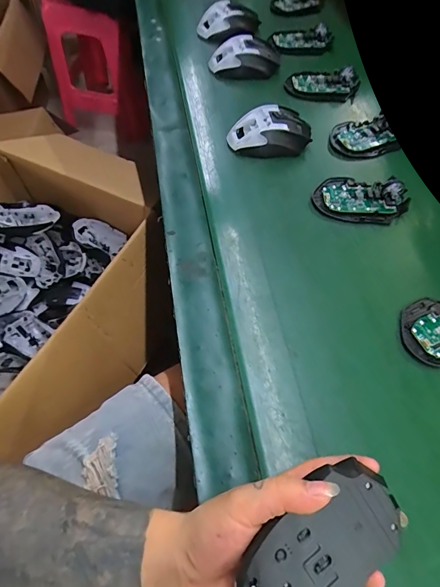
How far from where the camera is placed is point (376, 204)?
0.458 m

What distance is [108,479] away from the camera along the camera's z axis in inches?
14.18

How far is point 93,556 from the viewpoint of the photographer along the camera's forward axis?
0.251 metres

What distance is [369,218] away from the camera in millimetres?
456

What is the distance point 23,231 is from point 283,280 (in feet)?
1.670

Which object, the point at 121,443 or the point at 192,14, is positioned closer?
the point at 121,443

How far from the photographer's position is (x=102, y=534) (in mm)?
255

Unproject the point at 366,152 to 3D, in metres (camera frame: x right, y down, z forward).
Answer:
(0.206, -0.197, 0.515)

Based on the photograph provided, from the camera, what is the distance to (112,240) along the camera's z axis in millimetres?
736

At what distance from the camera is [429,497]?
301mm

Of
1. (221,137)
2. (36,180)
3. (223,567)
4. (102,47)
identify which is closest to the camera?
(223,567)

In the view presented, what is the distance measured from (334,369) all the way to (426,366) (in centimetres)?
9.2

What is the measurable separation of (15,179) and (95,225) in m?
0.176

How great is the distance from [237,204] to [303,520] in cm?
34.3

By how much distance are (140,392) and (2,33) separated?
5.447 feet

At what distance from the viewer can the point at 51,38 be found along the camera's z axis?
1.443 meters

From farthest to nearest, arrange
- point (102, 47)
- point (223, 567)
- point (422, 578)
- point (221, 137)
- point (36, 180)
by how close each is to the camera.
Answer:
point (102, 47)
point (36, 180)
point (221, 137)
point (422, 578)
point (223, 567)

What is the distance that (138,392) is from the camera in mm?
416

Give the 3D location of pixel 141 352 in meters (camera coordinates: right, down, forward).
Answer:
(-0.134, 0.101, 0.628)

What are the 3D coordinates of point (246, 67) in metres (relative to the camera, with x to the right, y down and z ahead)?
(0.043, -0.371, 0.602)

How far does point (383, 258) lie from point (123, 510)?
0.368 m

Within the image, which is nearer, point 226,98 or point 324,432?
point 324,432

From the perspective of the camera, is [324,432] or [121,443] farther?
[121,443]
